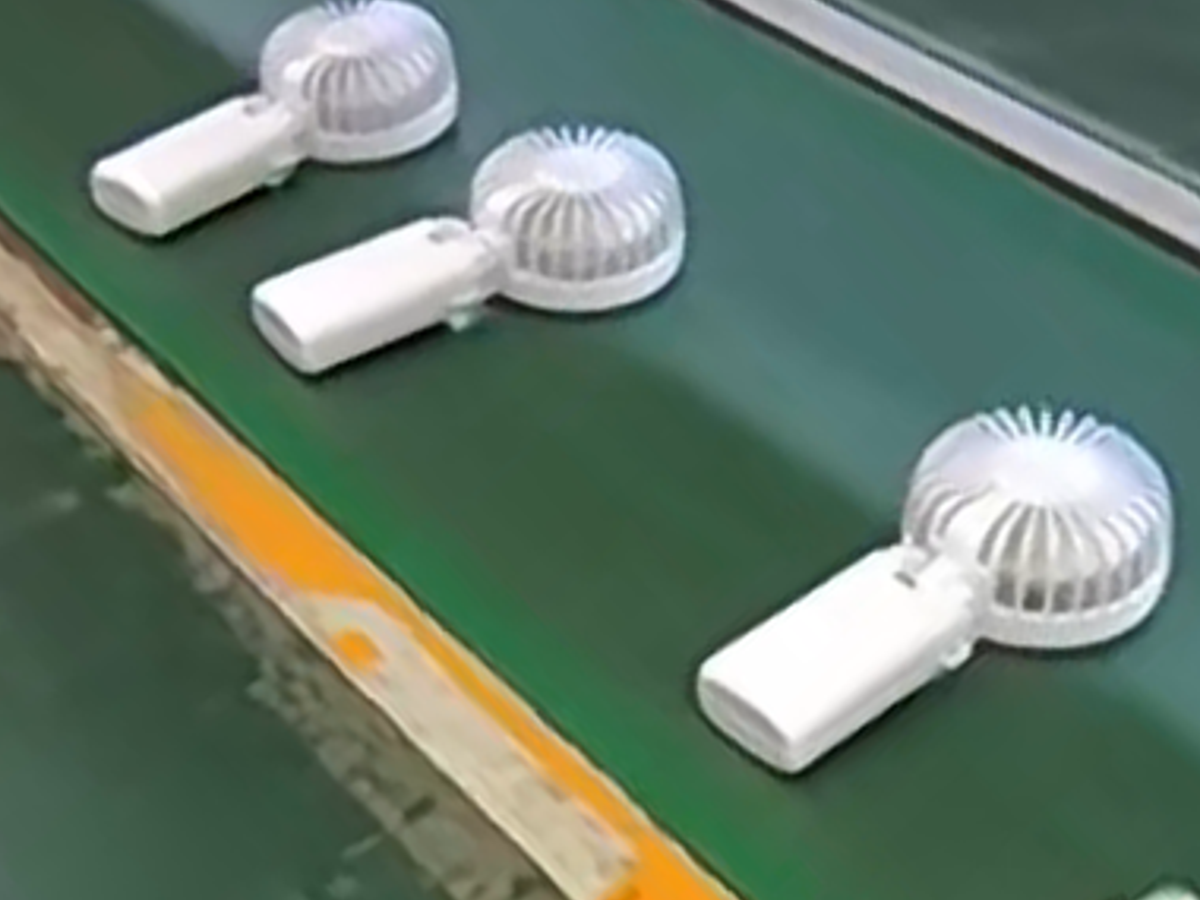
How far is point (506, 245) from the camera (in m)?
0.88
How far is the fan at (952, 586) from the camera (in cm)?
72.5
